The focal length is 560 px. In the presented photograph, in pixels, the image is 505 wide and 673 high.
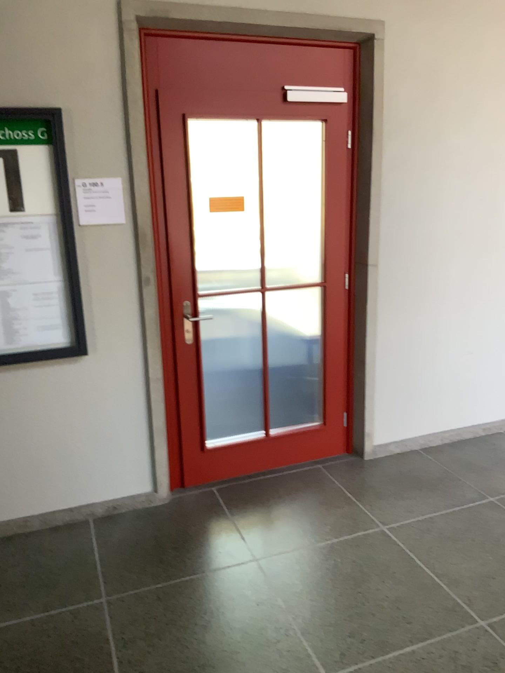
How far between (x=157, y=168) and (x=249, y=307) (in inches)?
34.6

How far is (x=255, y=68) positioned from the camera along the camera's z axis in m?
2.85

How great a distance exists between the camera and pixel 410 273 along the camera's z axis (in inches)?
132

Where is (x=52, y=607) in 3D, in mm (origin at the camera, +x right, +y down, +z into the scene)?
(-807, 1129, 2285)

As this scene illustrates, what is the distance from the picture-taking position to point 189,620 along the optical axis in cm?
221

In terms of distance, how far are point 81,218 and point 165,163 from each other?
49 cm

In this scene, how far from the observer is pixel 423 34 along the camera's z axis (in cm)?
305

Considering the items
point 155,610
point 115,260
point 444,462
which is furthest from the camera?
point 444,462

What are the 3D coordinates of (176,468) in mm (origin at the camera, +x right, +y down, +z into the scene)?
(-420, 776, 3146)

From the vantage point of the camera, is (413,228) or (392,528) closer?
(392,528)

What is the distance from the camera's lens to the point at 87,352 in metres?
2.78

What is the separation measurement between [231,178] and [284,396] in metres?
1.28

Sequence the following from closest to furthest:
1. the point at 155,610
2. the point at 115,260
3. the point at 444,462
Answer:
the point at 155,610 → the point at 115,260 → the point at 444,462

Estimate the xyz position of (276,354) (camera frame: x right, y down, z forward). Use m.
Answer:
(0.14, 0.15, 3.22)

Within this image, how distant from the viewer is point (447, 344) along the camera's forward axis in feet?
11.7

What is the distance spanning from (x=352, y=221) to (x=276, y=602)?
202 centimetres

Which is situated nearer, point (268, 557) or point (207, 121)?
point (268, 557)

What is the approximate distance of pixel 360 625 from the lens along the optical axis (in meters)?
2.16

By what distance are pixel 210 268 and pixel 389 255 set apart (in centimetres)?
107

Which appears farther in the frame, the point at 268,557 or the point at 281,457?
the point at 281,457

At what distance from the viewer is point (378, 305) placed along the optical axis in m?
3.32

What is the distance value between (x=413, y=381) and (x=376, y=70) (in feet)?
5.97

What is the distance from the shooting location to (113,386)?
2871 millimetres
